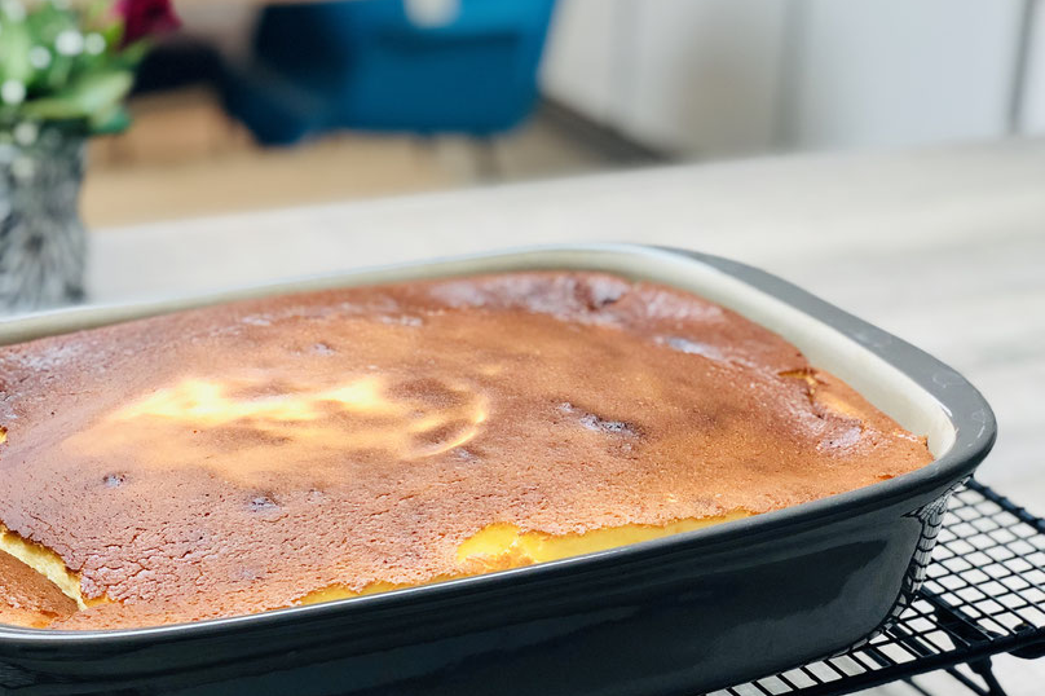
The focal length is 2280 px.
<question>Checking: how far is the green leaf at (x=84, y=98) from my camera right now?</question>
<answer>Its depth is about 1108 mm.</answer>
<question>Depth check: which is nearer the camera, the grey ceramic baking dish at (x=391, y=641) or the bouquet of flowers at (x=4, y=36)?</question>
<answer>The grey ceramic baking dish is the nearer one.</answer>
